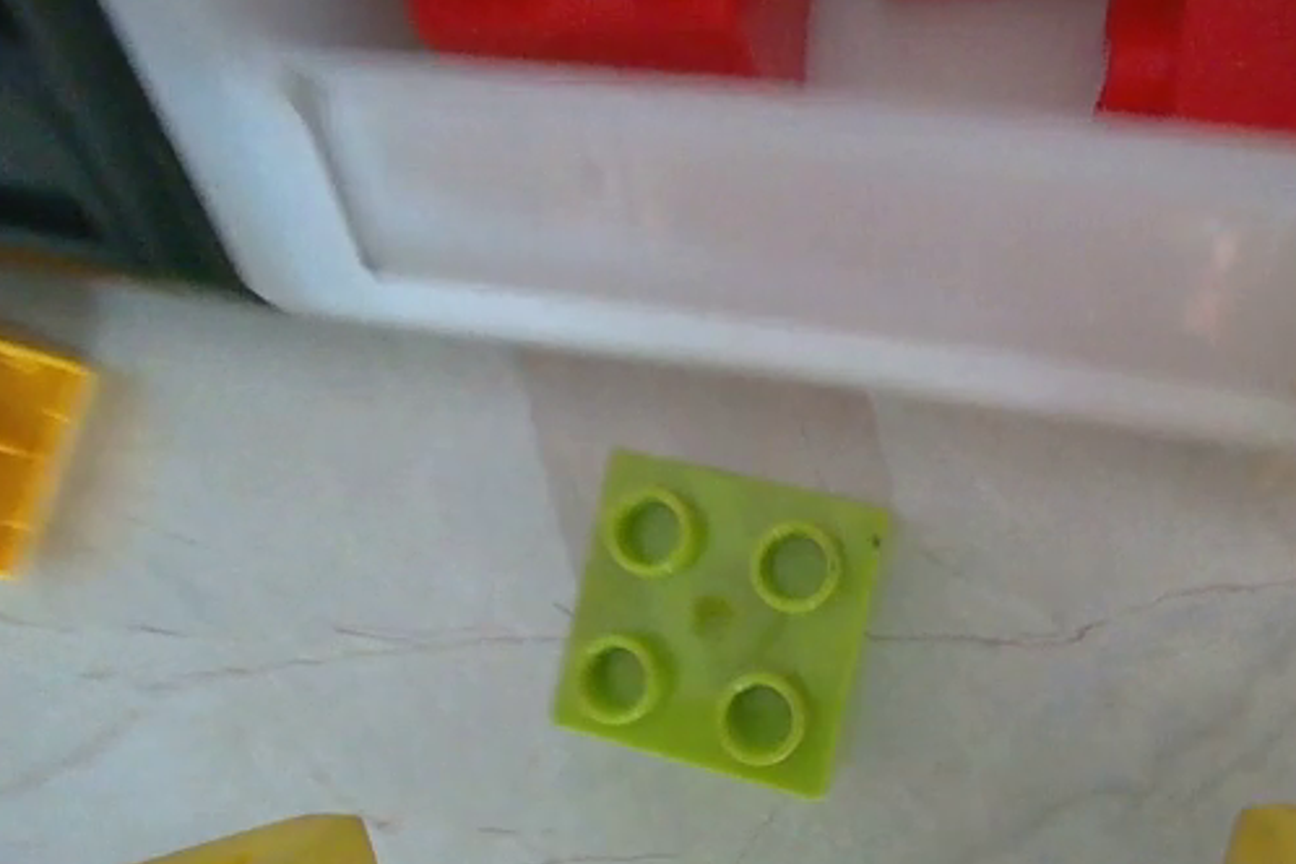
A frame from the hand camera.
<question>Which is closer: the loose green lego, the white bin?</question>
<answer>white bin</answer>
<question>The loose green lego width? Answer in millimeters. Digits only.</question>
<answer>31</answer>
